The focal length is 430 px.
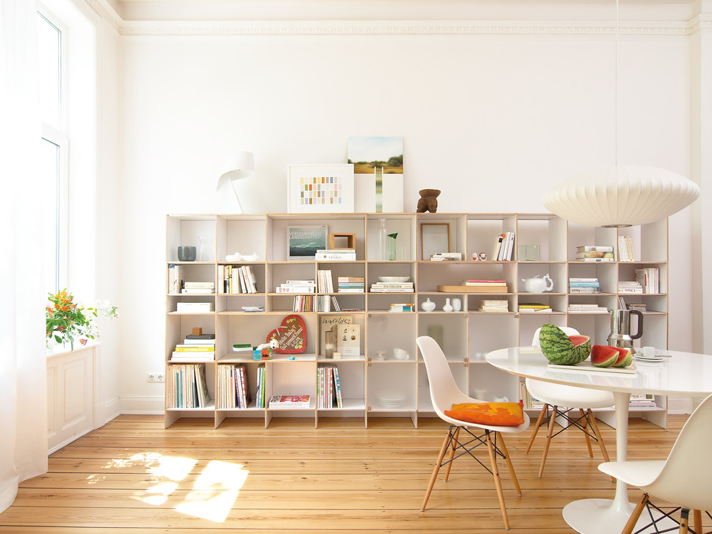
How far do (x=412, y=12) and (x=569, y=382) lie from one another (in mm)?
3657

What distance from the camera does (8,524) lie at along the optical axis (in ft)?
7.18

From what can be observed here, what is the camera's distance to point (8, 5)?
8.19ft

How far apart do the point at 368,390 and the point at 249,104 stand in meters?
2.85

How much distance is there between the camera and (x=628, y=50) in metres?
4.07

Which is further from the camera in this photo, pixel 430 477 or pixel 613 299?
pixel 613 299

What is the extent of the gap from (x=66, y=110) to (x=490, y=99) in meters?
3.76

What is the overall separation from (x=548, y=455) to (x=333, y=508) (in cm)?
168

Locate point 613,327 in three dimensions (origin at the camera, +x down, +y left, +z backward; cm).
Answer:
(36, -154, -260)

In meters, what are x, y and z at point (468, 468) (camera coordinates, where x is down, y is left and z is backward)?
(1.34, -0.75, -2.85)

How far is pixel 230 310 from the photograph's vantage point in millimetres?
3952

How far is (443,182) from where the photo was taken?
13.2ft

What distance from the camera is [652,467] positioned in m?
1.71

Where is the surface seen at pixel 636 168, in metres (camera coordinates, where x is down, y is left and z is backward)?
(-0.47, -1.34, -2.06)

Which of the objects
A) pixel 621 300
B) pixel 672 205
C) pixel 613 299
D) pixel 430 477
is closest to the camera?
pixel 672 205

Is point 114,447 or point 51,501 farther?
point 114,447

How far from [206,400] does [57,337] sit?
129 centimetres

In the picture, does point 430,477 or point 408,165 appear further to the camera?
point 408,165

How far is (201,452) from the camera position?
311 cm

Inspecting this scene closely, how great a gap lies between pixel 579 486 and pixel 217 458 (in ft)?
7.73

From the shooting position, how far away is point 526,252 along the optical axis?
379 centimetres

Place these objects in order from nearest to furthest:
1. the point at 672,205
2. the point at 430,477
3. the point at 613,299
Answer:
the point at 672,205
the point at 430,477
the point at 613,299

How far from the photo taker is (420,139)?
4.02 meters
